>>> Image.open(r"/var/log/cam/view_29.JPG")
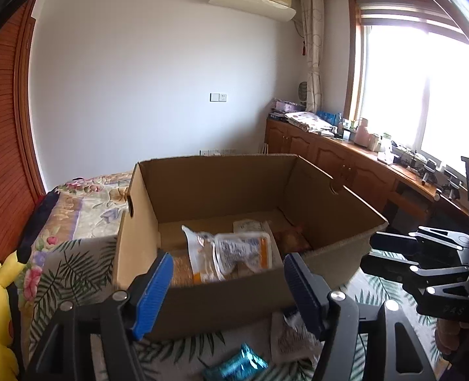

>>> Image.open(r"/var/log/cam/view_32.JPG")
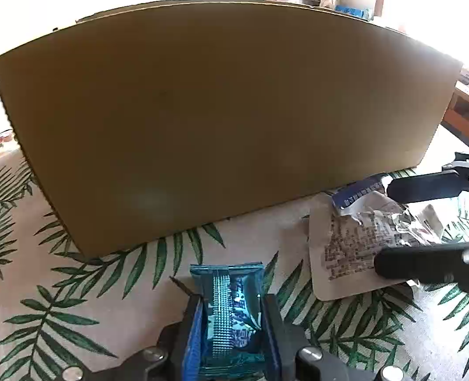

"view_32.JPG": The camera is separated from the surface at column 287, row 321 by 0.1 metres.
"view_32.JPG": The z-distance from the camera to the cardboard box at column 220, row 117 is 0.1 metres.
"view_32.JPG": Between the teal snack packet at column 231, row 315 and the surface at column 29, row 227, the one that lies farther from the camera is the surface at column 29, row 227.
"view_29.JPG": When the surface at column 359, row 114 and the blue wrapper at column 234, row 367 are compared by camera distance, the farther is the surface at column 359, row 114.
